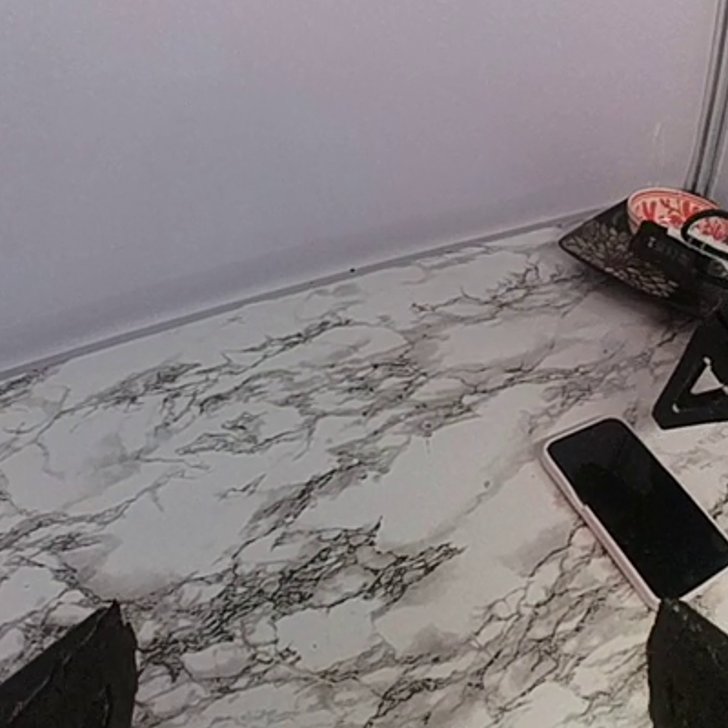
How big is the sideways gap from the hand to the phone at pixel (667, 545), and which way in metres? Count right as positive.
0.178
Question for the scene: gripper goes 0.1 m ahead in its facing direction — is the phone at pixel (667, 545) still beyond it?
Yes.
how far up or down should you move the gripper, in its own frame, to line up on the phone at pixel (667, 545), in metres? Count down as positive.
0.181
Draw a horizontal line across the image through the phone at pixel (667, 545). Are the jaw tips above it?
No.
